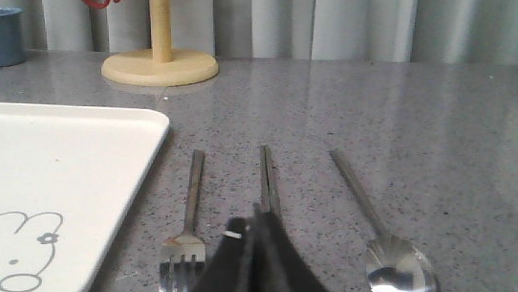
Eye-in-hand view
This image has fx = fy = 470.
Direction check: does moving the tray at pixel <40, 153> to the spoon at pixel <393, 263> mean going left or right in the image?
right

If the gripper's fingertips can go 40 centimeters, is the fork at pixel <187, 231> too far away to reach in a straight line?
no

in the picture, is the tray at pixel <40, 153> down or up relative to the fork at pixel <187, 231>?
up

